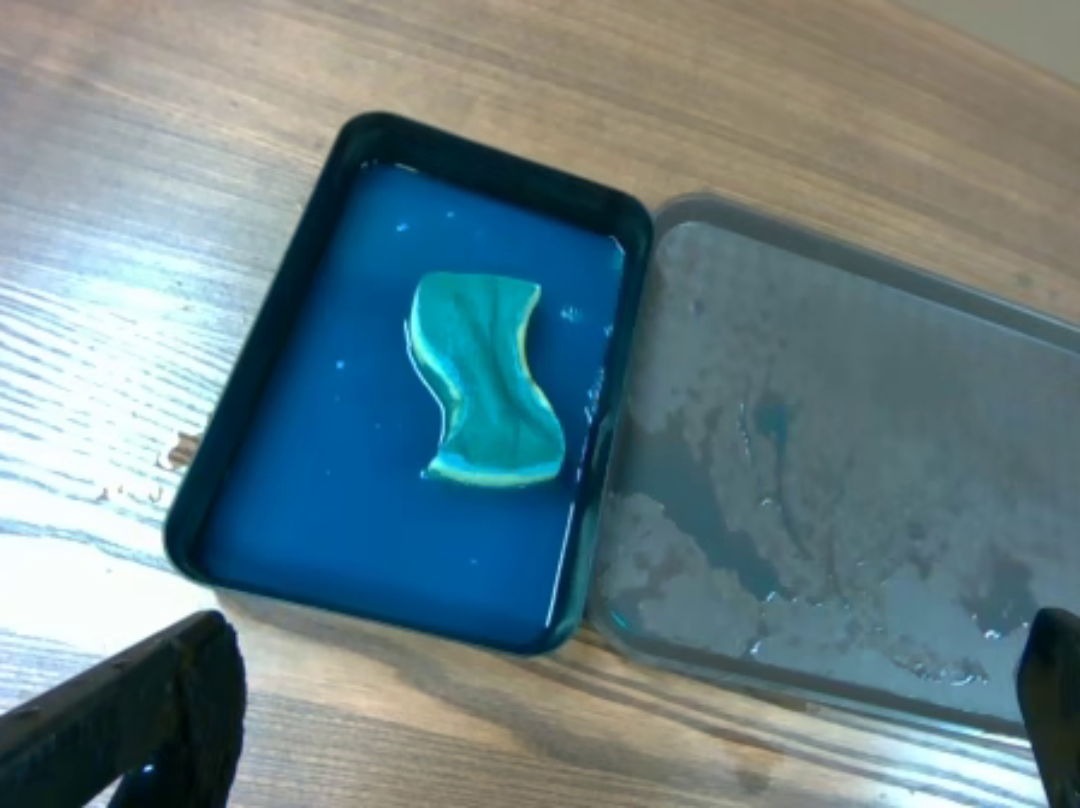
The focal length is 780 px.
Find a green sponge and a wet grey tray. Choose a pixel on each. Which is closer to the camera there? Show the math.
Green sponge: pixel (501, 438), depth: about 39.9 cm
Wet grey tray: pixel (891, 484), depth: about 48.9 cm
Depths: 39.9 < 48.9
Closer to the camera: green sponge
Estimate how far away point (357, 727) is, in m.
0.35
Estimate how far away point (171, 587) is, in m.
0.35
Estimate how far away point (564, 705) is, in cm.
38.4
